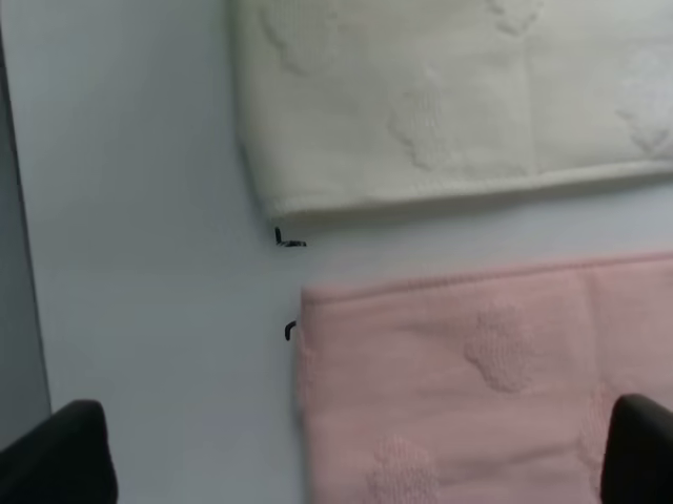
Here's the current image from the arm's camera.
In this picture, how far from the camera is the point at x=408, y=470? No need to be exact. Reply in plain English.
Depth: 0.24 m.
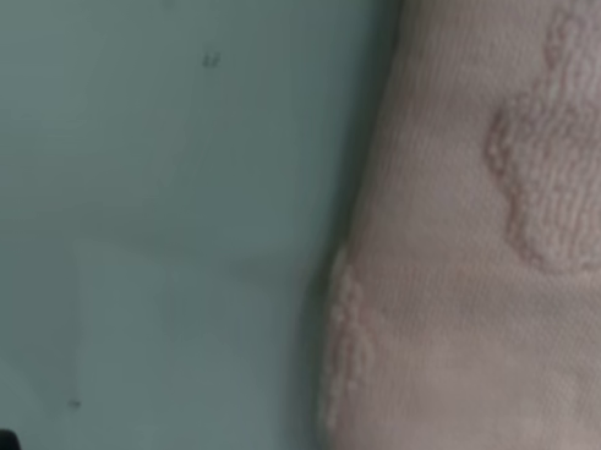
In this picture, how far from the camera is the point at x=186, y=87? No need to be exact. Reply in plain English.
Depth: 0.12 m.
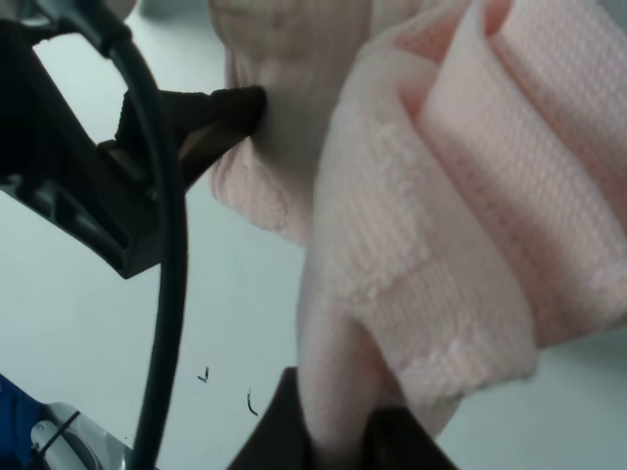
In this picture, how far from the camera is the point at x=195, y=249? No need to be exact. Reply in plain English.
Depth: 0.31 m.
